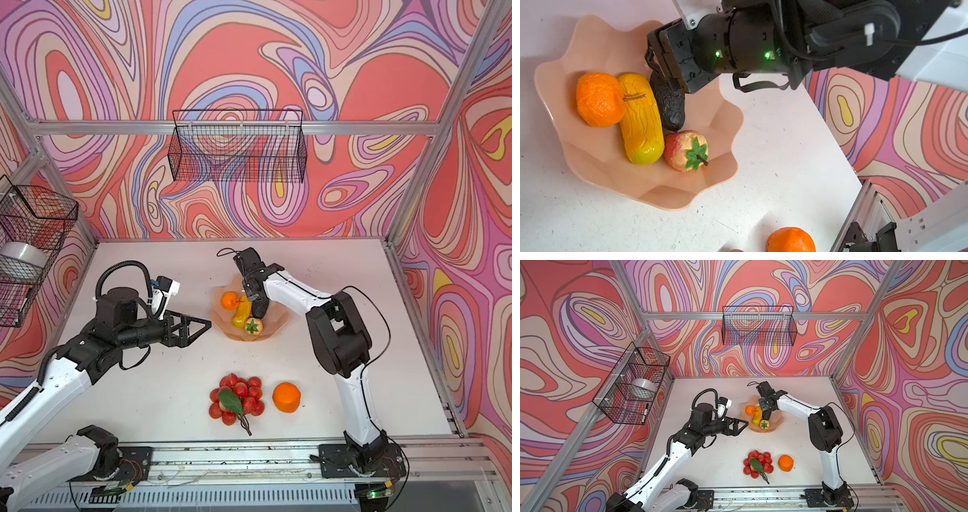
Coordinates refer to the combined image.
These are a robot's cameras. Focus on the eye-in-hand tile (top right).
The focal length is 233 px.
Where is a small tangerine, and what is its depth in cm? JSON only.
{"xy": [599, 99], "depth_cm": 25.1}
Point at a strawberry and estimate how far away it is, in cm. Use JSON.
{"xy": [685, 151], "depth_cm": 30.1}
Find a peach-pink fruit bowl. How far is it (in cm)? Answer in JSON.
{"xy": [589, 47], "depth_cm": 28.4}
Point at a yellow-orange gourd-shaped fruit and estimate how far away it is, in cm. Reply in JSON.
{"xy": [641, 119], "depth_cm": 28.7}
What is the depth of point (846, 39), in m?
0.167
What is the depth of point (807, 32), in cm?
17.6
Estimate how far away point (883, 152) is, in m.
0.666
